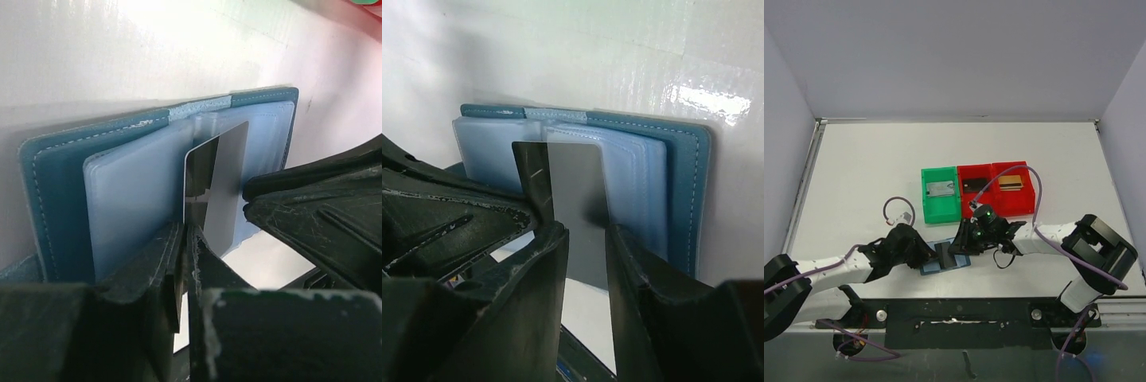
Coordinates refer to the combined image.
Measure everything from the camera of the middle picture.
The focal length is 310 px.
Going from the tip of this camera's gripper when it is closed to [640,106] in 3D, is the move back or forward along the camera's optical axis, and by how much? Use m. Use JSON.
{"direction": "back", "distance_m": 0.028}

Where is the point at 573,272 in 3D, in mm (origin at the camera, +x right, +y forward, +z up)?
(0, 185, -48)

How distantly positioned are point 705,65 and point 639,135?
34mm

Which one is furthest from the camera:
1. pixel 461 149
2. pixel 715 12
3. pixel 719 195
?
pixel 461 149

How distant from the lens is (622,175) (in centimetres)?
13.2

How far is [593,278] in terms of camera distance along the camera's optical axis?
0.574ft

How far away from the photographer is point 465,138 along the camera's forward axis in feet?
0.644

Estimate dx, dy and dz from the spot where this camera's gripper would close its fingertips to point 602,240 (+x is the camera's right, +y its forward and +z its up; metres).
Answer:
(0.008, 0.007, -0.007)

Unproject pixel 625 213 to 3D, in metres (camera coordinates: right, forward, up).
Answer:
(0.023, 0.138, -0.010)

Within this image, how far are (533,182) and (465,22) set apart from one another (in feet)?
0.341

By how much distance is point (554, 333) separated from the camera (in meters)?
0.103

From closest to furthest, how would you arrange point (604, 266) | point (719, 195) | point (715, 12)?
point (715, 12) → point (719, 195) → point (604, 266)

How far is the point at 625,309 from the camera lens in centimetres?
7.8

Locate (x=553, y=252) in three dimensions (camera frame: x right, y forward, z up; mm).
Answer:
(-6, 102, -20)

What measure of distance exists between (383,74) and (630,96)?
31.7 centimetres

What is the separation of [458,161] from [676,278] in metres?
0.238

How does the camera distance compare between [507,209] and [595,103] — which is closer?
[595,103]

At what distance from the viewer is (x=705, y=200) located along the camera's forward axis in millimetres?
116

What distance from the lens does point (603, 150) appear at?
13.2 centimetres

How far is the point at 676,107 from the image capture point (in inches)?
4.33

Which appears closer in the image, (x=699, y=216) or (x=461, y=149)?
(x=699, y=216)

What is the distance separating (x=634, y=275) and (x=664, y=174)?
0.169 feet

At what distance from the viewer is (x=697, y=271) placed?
12.9 cm

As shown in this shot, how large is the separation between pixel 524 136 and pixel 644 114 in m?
0.070

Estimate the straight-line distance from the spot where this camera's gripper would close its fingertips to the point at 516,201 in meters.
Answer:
0.049

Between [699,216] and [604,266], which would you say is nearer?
[699,216]

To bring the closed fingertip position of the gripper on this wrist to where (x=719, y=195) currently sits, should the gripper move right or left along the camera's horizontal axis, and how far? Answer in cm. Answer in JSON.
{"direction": "right", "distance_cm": 4.7}
